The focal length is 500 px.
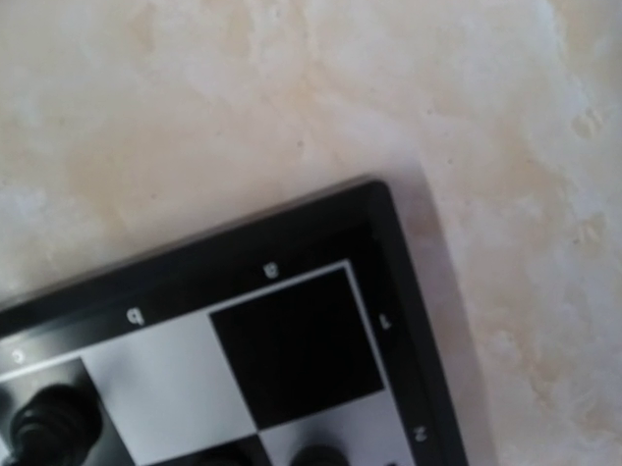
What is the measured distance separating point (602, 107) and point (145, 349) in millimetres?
132

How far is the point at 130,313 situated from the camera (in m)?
0.106

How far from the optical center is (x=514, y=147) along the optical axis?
0.123 metres

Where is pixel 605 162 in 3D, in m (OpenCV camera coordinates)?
(0.081, -0.019, 0.125)

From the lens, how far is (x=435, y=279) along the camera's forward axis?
12.7 centimetres

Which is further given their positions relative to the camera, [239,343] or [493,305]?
[493,305]

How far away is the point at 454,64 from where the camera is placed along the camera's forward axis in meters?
0.118

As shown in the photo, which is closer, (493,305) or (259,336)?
(259,336)

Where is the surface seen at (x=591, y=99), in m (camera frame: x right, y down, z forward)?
(0.075, -0.036, 0.122)

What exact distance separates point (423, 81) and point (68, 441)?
11.9 cm

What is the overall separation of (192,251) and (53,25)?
67mm

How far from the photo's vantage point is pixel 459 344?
13.1 cm

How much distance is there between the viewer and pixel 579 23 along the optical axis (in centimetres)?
11.8

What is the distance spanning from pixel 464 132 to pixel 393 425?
7.4cm

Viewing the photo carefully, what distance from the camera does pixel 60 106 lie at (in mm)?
113

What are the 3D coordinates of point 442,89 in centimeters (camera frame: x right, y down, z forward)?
(3.3, -3.5, 11.9)

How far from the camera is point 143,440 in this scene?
11.1 cm

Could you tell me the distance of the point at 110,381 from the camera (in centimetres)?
10.8

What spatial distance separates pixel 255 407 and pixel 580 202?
3.93 inches

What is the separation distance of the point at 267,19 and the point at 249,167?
1.41 inches
